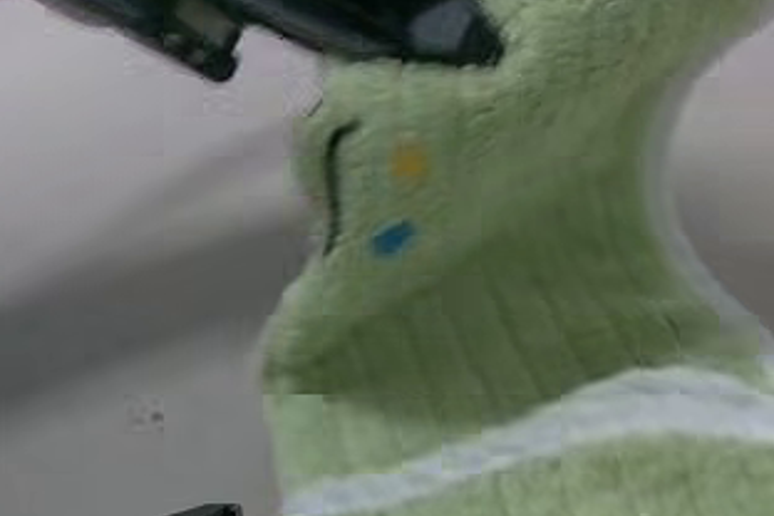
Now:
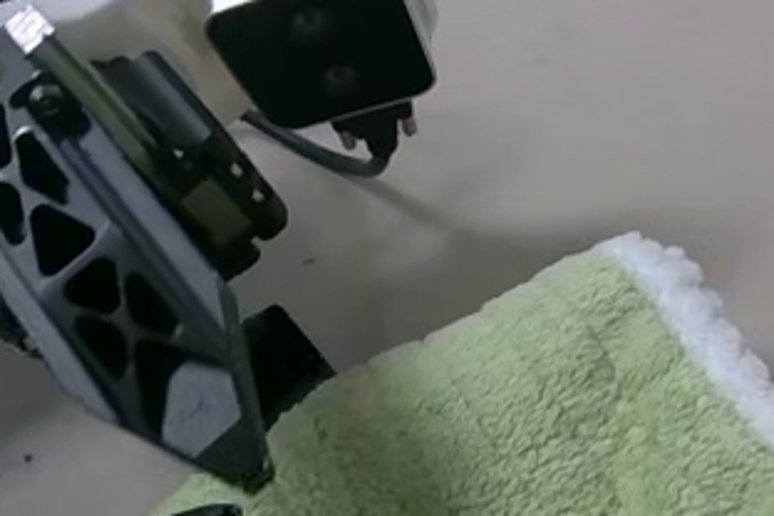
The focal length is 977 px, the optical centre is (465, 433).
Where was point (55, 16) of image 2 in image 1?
moved
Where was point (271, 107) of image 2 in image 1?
moved
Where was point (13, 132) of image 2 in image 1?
moved
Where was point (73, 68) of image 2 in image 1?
moved
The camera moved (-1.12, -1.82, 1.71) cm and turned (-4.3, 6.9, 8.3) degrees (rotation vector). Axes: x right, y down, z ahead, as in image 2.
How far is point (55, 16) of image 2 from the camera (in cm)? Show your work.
In image 1: it moved, so can't triangulate
Depth ≈ 17.2 cm
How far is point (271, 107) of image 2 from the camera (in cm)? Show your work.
In image 1: it moved, so can't triangulate
Depth ≈ 19.1 cm
